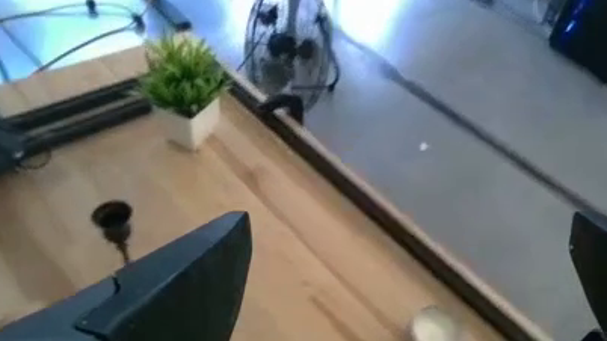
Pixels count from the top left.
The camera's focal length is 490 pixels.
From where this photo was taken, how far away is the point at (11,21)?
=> 2.54 m
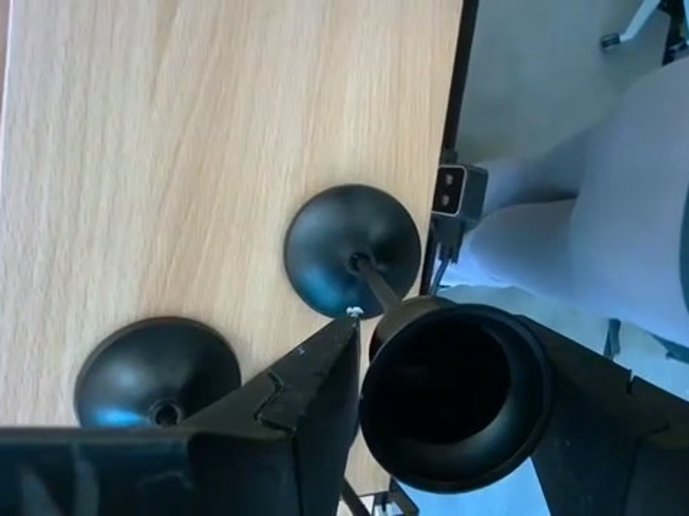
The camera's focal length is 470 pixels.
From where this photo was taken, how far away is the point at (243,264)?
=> 0.23 m
